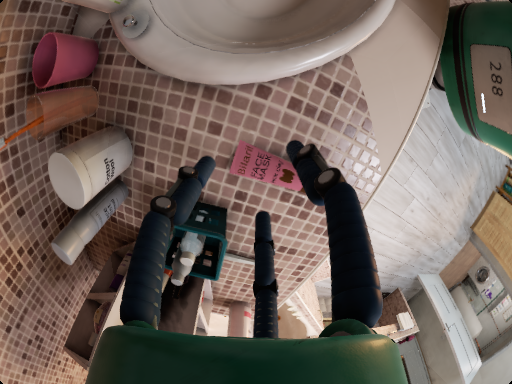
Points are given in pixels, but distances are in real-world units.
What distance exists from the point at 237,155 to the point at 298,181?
0.089 m

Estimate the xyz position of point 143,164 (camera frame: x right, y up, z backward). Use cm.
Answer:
(-18.0, 4.4, -26.8)

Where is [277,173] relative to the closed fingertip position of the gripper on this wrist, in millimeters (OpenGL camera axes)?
(30, 17, -84)

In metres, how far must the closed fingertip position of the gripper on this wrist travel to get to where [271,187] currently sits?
0.125

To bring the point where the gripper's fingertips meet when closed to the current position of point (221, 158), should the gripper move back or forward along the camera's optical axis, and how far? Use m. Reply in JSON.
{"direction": "forward", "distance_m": 0.099}

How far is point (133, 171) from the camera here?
0.274 m

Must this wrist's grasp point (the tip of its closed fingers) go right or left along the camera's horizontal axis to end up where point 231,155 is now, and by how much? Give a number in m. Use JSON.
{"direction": "left", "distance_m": 0.033}

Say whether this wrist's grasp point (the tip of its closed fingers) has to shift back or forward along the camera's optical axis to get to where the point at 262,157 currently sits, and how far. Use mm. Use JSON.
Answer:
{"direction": "forward", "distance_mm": 85}

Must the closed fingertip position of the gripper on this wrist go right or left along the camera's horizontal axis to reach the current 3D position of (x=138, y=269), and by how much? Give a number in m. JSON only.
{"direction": "left", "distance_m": 0.044}

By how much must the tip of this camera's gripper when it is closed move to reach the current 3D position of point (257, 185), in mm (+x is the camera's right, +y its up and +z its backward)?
(4, 3, -121)

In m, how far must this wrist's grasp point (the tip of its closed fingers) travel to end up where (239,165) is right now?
0.099

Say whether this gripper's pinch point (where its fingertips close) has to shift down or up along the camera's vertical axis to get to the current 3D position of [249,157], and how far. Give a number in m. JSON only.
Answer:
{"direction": "up", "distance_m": 0.039}

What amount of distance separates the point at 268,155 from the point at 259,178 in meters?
0.034

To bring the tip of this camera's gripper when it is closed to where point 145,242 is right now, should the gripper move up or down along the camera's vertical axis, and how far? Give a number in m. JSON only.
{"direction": "down", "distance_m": 0.029}

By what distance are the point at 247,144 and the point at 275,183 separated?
0.214 ft

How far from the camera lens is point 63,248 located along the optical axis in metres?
0.141

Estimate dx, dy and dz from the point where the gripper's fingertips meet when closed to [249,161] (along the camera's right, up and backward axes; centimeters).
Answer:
(-0.7, 3.4, -8.8)

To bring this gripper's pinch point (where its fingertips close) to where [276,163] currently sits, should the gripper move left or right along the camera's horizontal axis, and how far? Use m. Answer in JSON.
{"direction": "right", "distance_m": 0.028}

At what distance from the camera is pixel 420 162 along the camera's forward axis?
1.096 metres

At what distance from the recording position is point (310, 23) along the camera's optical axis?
0.681 feet
